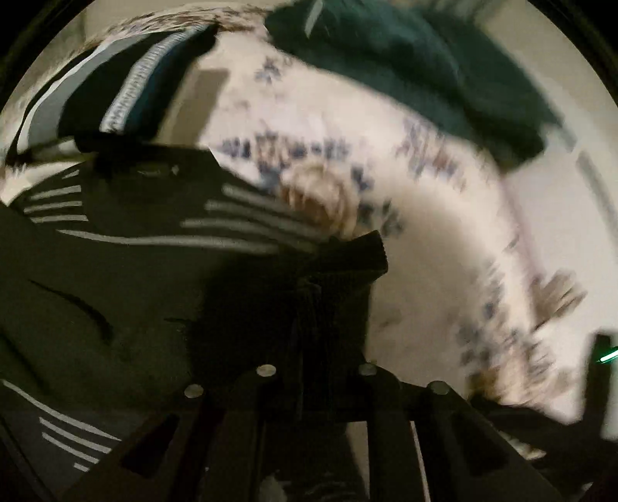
I want the one farther from the camera, the spot at 136,272 or the spot at 141,377.
The spot at 136,272 is the farther one.
I want the one farther from the camera, the spot at 411,350 or the spot at 312,176.
The spot at 312,176 is the farther one.
I want the one farther from the camera, the spot at 280,267 or the spot at 424,153.
The spot at 424,153 is the farther one.
